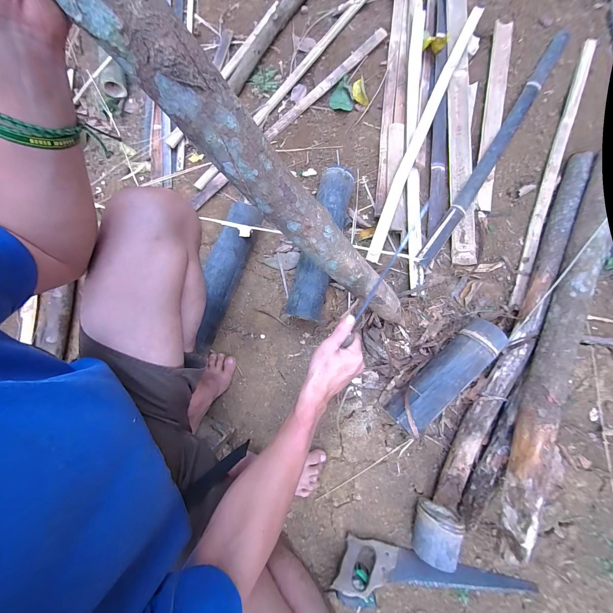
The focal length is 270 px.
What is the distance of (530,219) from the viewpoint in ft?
2.443

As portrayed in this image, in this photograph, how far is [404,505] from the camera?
632 millimetres

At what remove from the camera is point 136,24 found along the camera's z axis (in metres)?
0.195

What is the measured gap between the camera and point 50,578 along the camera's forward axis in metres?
0.157

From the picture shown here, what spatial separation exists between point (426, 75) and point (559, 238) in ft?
2.055

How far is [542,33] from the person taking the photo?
2.861 ft

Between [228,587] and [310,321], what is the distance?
532 mm

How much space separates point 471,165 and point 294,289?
2.114 feet

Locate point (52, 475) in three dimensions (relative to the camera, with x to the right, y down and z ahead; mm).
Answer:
(-184, 122, 194)

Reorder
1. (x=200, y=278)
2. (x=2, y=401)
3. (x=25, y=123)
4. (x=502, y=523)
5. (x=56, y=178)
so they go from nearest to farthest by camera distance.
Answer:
1. (x=2, y=401)
2. (x=25, y=123)
3. (x=56, y=178)
4. (x=200, y=278)
5. (x=502, y=523)

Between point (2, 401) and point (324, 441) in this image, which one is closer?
point (2, 401)

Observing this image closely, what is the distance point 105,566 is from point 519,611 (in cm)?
85.5

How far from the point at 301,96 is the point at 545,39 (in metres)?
0.806

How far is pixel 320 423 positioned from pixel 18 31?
0.726 m

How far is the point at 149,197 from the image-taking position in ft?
1.164

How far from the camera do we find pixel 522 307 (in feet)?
2.205

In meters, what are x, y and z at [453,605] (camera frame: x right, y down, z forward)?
(0.317, 0.646, 0.580)

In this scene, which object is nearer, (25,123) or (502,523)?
(25,123)

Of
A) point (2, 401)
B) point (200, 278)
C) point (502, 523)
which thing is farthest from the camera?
point (502, 523)

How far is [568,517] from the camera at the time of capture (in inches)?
24.08

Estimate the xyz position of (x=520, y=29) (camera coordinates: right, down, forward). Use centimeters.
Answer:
(70.2, -91.2, 88.0)

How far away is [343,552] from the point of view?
0.616m

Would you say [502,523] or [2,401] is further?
[502,523]
